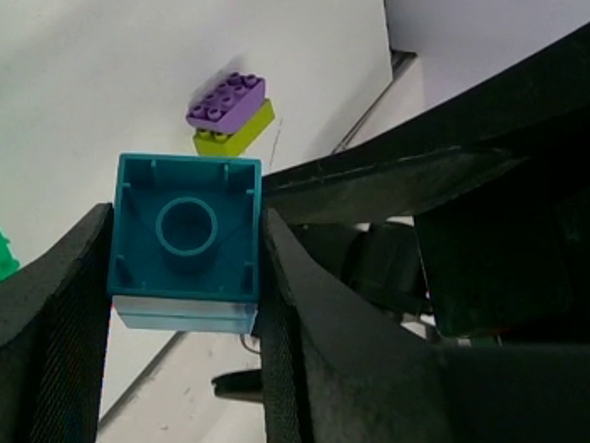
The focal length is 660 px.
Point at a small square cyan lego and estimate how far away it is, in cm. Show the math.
Location: (186, 212)
Endpoints: (182, 297), (192, 156)
Size in pixels = sqrt((192 - 182)**2 + (297 - 156)**2) = 141 px
Real size ~ 3.0 cm
Depth = focal length * real size / size in pixels = 660 * 3.0 / 141 = 14.0 cm
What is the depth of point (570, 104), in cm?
15.0
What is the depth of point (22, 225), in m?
0.40
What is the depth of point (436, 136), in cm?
16.3
